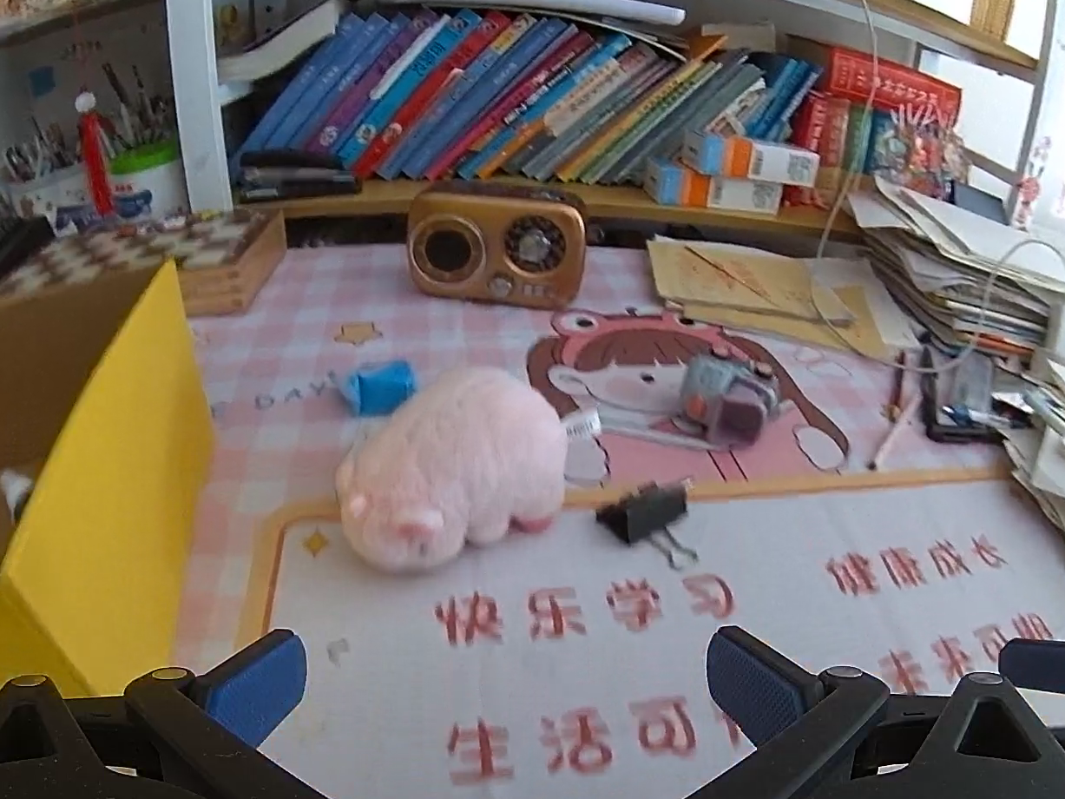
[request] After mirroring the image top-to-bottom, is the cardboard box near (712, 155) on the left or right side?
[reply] right
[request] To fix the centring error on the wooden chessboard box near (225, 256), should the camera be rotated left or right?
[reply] left
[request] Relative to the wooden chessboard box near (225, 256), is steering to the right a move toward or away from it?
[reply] away from
